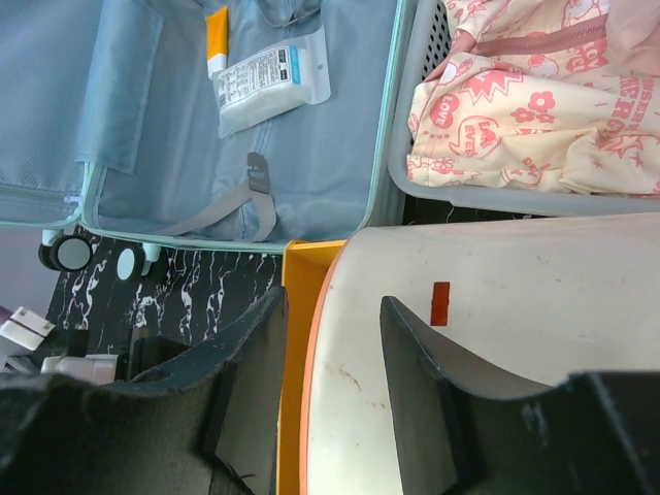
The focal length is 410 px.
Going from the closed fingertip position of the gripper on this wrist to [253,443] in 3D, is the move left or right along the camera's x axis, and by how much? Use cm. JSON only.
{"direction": "left", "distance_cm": 1.8}

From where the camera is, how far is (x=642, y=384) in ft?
0.11

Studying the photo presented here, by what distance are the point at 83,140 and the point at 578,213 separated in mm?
573

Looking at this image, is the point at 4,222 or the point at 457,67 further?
the point at 4,222

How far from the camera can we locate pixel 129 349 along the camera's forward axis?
0.26 m

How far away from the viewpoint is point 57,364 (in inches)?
7.81

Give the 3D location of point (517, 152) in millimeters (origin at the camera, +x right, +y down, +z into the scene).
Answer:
(141, -77, 309)

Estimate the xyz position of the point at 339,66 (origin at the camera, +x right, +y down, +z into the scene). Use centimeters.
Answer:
(0.7, -22.8, 49.3)

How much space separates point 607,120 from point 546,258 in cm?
15.9

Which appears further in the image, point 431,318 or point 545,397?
point 431,318

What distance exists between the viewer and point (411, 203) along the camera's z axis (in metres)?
0.44

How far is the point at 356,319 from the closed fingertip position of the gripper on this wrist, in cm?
4.2

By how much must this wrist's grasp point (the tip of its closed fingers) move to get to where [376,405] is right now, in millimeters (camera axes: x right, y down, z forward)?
(20, 45, 20)

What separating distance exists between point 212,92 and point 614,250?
590 mm

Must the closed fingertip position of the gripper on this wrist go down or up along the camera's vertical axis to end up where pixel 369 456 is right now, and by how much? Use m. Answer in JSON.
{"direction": "down", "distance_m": 0.065}

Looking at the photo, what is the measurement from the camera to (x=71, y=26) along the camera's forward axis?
53.3 cm

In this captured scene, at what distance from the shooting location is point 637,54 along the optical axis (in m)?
0.25

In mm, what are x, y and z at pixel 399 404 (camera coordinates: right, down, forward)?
(18, 41, 108)

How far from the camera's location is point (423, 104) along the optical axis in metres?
0.34

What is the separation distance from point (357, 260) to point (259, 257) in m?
0.33

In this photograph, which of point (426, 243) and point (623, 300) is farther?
point (426, 243)

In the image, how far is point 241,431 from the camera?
0.09 meters

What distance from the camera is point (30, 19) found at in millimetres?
511

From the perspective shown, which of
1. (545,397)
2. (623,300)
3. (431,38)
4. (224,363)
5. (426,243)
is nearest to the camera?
(545,397)

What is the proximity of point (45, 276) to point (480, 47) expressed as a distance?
0.80m

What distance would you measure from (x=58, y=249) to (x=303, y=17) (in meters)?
0.47

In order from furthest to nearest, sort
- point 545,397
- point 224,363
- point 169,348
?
point 169,348, point 224,363, point 545,397
